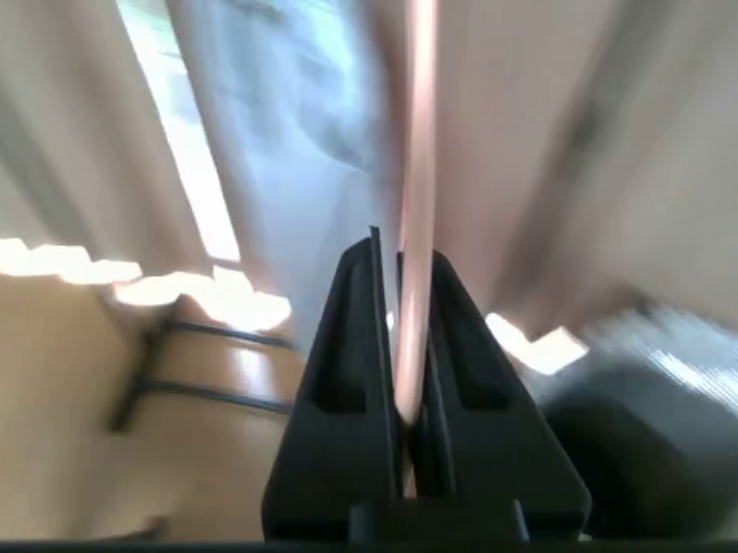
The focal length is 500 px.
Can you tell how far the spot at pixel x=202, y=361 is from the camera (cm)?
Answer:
113.5
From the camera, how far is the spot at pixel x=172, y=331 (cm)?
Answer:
117.2
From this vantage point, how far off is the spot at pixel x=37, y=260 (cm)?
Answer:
124.4
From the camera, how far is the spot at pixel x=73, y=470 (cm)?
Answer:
100.3
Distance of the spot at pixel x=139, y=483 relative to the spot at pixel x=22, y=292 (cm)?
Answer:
58.7
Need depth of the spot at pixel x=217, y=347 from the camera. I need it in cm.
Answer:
115.5
